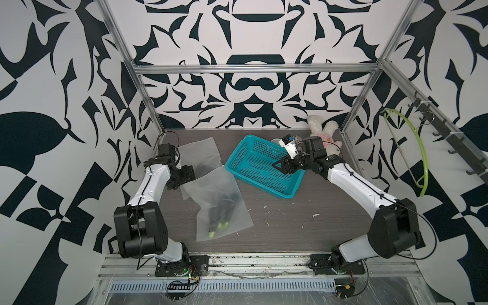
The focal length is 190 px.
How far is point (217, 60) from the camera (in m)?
0.93
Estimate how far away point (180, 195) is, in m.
0.93
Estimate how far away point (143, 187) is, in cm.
51.1
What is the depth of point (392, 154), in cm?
87.4
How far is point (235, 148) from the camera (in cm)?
99.4
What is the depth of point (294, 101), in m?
1.12
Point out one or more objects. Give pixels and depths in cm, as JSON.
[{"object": "green tube hoop", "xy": [390, 110], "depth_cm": 85.1}]
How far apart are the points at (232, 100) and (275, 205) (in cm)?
61.7
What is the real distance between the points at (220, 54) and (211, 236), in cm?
81.6
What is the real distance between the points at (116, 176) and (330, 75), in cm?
113.7
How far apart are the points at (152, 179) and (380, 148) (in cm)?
101.6
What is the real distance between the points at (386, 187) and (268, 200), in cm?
56.0
